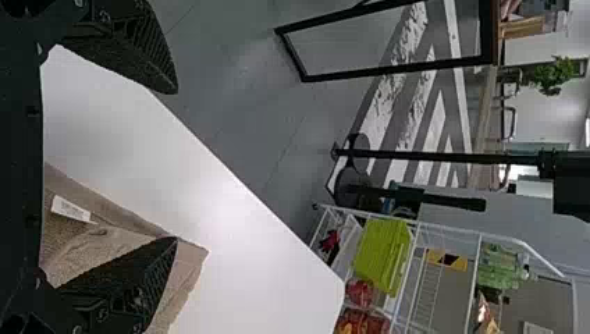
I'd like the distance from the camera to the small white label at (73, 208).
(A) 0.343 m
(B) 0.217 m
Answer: (B) 0.217 m
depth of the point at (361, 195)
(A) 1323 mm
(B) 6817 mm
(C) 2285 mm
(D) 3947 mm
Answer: (C) 2285 mm
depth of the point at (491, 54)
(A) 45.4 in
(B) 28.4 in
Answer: (A) 45.4 in
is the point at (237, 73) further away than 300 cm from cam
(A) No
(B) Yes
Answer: (A) No
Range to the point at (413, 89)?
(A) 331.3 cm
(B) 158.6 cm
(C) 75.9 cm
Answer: (A) 331.3 cm
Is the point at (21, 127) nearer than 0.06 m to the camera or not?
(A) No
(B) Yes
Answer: (A) No
